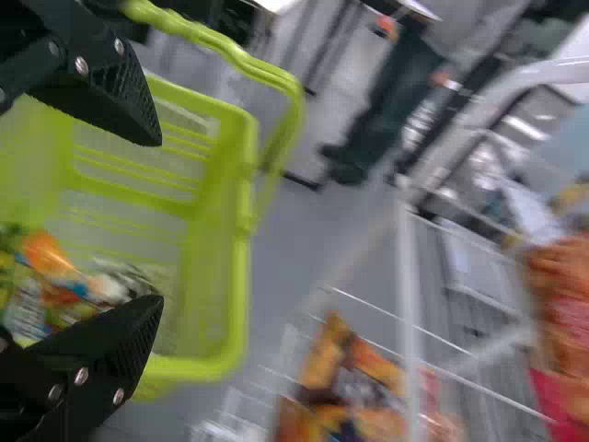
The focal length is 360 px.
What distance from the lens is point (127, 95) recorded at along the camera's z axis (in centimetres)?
12.1

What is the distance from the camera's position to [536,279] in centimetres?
35.0

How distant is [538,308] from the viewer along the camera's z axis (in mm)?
330

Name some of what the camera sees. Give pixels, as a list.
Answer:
- basket (216,250)
